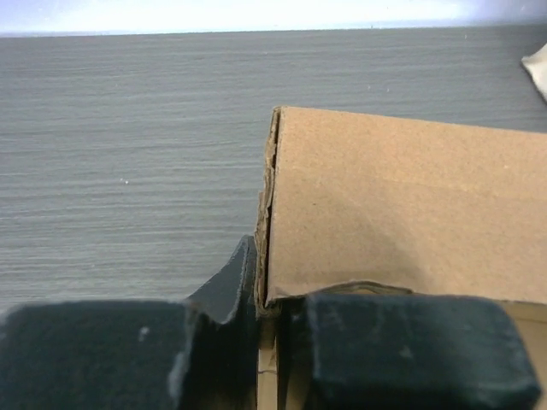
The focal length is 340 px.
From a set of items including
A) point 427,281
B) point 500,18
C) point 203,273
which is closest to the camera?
point 427,281

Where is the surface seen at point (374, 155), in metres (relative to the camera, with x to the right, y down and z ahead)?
(0.030, -0.015, 0.101)

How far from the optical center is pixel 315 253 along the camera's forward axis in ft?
0.27

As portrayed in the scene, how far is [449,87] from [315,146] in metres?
0.34

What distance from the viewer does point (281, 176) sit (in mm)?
96

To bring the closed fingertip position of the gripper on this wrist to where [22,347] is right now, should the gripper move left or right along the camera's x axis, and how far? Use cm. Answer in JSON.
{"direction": "left", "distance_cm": 2.0}

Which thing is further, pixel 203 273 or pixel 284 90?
pixel 284 90

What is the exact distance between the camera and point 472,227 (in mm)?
88

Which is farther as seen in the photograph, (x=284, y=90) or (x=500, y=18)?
(x=500, y=18)

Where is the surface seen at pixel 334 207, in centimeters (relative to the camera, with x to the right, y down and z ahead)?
(1.6, 0.0, 9.0)

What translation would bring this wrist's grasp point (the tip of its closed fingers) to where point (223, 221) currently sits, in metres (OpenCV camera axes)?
(-0.041, -0.005, 0.142)

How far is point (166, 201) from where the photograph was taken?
302 mm

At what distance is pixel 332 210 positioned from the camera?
0.09 m

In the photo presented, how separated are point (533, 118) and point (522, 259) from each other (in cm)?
34.8

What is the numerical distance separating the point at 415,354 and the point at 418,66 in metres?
0.43

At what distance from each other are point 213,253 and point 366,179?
7.94 inches

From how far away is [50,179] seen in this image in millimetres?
316

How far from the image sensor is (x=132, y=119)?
1.157 feet

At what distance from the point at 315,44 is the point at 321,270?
0.39 m

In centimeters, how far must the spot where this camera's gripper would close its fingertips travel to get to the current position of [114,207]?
20.6

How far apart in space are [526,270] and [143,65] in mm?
424

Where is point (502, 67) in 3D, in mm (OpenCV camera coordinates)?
(263, -161, 383)

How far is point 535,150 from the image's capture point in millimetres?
107

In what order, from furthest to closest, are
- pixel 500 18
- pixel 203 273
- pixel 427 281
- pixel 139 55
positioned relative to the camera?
pixel 500 18 → pixel 139 55 → pixel 203 273 → pixel 427 281

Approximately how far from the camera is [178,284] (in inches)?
10.37

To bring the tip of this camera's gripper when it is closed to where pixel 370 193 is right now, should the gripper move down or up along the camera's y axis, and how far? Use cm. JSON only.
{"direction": "up", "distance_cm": 2.2}

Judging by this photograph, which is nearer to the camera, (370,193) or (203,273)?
(370,193)
